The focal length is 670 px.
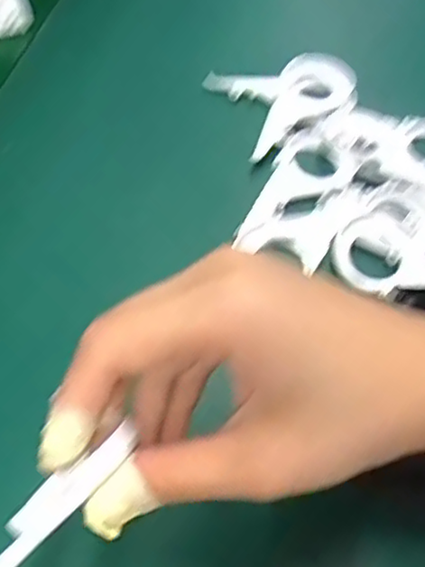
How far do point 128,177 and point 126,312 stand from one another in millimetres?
207

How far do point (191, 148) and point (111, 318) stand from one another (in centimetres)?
23.1

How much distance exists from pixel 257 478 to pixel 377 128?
28.2 cm

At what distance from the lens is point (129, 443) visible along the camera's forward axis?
215 millimetres

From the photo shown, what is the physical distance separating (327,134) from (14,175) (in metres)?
0.192

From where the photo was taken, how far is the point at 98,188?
389 millimetres

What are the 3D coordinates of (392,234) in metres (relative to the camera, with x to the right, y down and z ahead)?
(0.098, -0.027, 0.365)

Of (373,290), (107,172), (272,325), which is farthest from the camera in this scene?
(107,172)

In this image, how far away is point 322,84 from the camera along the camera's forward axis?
17.27 inches

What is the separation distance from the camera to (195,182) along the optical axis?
39.5 centimetres

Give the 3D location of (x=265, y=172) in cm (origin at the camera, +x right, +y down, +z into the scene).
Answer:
(3.2, -6.6, 40.1)

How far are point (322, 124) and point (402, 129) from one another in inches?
2.15

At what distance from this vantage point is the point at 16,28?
0.483 m

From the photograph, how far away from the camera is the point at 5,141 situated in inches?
16.06

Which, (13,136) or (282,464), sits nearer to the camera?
(282,464)

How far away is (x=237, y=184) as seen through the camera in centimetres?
39.3

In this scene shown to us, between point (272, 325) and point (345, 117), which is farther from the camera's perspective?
point (345, 117)

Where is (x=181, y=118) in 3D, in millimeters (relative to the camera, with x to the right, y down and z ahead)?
(-20, -107, 436)

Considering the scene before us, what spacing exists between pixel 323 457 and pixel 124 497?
63 mm

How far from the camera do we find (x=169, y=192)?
0.391m

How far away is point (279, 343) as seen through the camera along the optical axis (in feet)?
0.650

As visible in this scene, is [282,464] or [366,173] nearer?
[282,464]

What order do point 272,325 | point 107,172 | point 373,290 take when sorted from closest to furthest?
point 272,325 → point 373,290 → point 107,172
